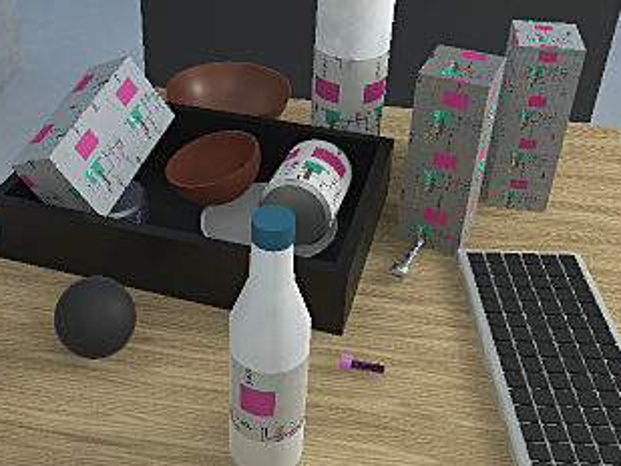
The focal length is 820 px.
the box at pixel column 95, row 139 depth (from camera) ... 82 centimeters.
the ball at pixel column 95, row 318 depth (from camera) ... 71 centimeters.
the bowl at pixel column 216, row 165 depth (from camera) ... 93 centimeters.
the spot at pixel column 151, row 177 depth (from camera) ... 99 centimeters.
